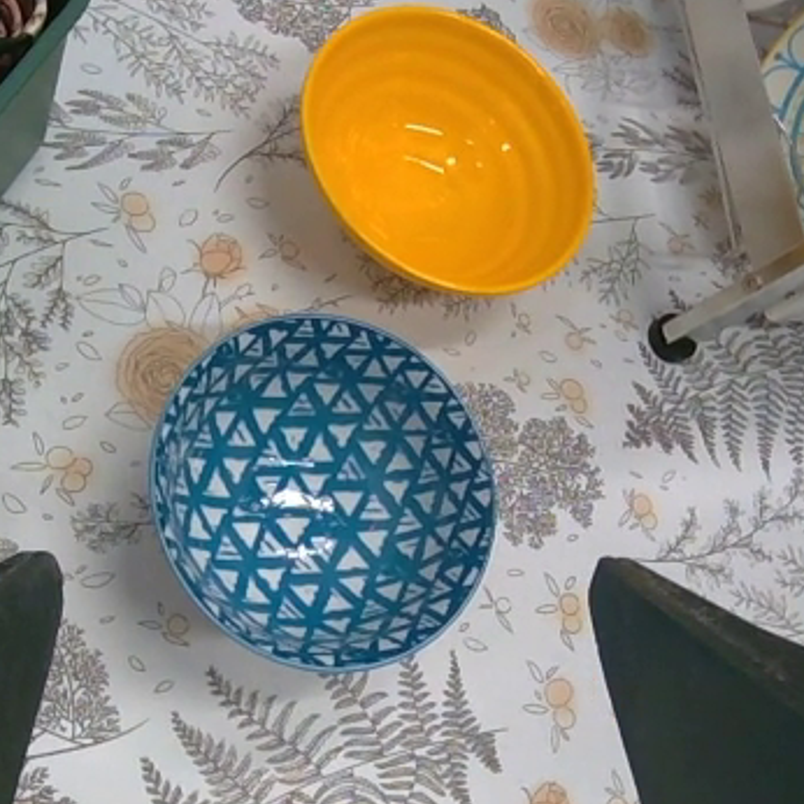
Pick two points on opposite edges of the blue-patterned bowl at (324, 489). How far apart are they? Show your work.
Physical size ≈ 11.6 cm
Opposite edges: (194, 365), (452, 623)
Apparent size = √((452 − 194)² + (623 − 365)²) = 365 px
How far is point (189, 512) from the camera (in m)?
0.312
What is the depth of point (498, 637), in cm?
36.3
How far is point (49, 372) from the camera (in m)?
0.329
